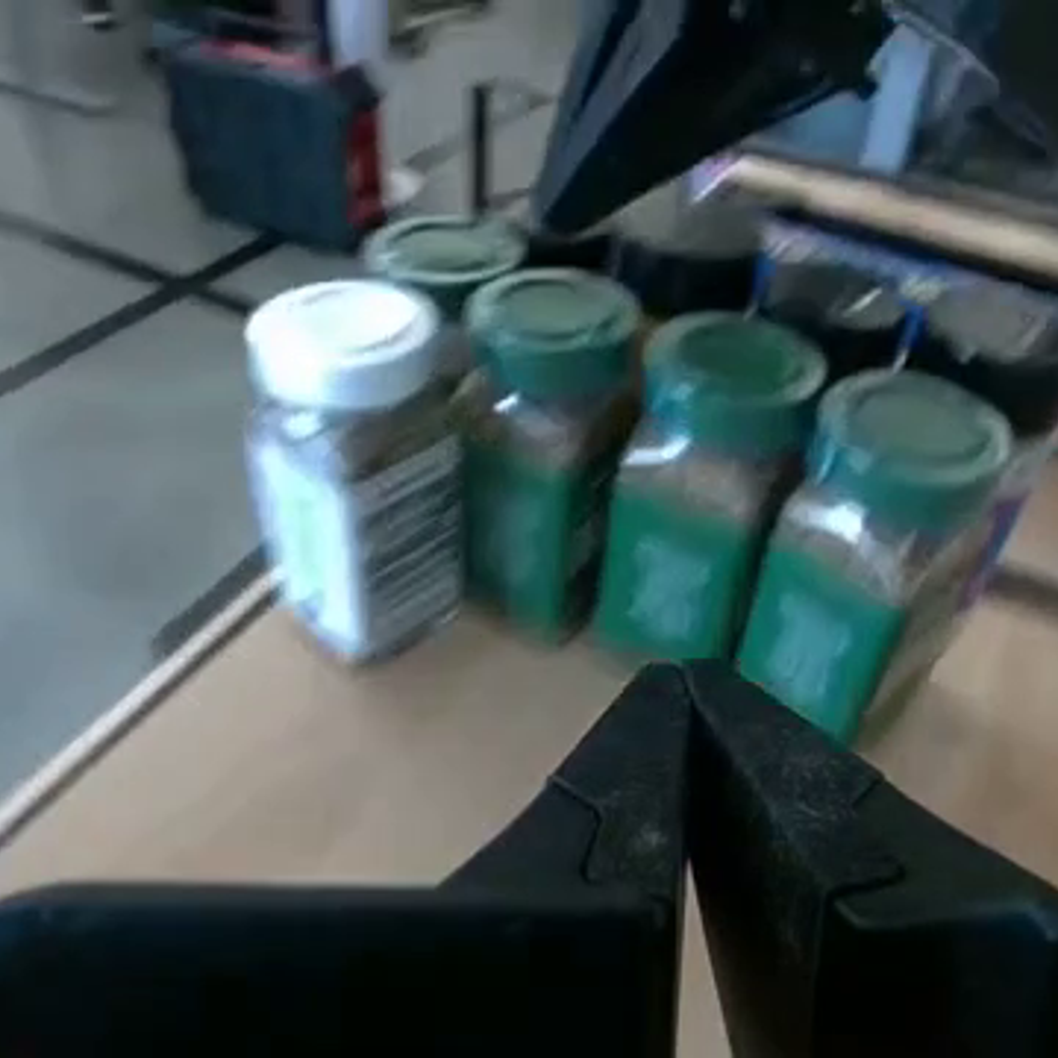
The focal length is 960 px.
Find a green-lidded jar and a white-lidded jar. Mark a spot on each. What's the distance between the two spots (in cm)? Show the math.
Green-lidded jar: pixel (736, 371), depth ≈ 23.1 cm
White-lidded jar: pixel (351, 424), depth ≈ 23.3 cm
Offset in the image plane ≈ 9.5 cm
Depth offset = 23.3 - 23.1 = 0.2 cm
Total distance = √(offset in the image plane² + depth offset²) = √(9.5² + 0.2²) = 9.5 cm
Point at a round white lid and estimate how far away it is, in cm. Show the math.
Position in the image: (345, 336)
Opposite edges: (248, 345), (436, 345)
Size in the image = 436 - 248 = 188 px
True size ≈ 4.5 cm
Depth = focal length · true size / size in the image = 960 · 4.5 / 188 = 23.0 cm
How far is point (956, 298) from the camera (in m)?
0.260
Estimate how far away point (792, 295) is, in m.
0.268
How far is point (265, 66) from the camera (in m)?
2.106
